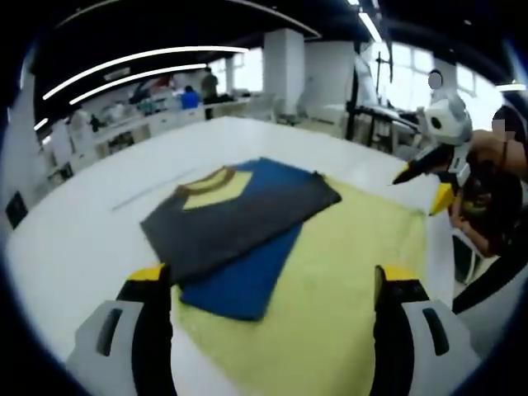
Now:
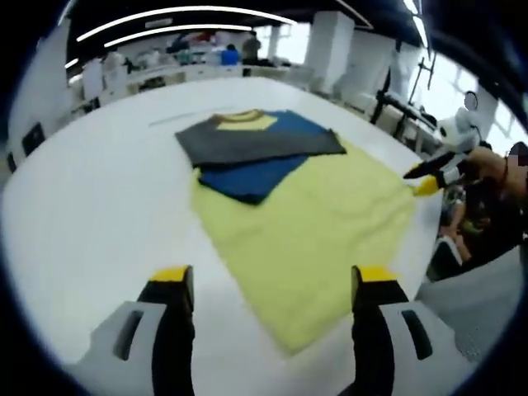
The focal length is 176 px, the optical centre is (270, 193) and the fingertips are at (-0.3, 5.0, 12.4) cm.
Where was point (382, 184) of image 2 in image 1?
[388, 226]
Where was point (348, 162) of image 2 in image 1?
[347, 212]
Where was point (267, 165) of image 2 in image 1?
[256, 256]
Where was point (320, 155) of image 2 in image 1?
[315, 215]
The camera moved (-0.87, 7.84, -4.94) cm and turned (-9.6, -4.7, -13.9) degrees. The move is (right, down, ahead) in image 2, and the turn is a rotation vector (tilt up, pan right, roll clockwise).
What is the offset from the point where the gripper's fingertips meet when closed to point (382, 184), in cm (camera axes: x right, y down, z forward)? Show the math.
Same point in image 1: (388, 226)
Lens distortion: too large to triangulate
Estimated depth ≈ 27.6 cm
Right of the camera ≈ 20.6 cm
Down from the camera ≈ -1.7 cm
From the fingertips = (right, down, depth) − fingertips = (20.6, -1.7, 27.6) − (-0.3, 5.0, 12.4) = (20.9, -6.7, 15.2) cm
Would closing now pinch that exact spot? no
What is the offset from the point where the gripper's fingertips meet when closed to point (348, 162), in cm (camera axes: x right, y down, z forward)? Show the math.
Same point in image 1: (347, 212)
Lens distortion: too large to triangulate
Estimated depth ≈ 30.8 cm
Right of the camera ≈ 14.9 cm
Down from the camera ≈ -5.8 cm
From the fingertips = (right, down, depth) − fingertips = (14.9, -5.8, 30.8) − (-0.3, 5.0, 12.4) = (15.2, -10.8, 18.4) cm
Would closing now pinch that exact spot? no
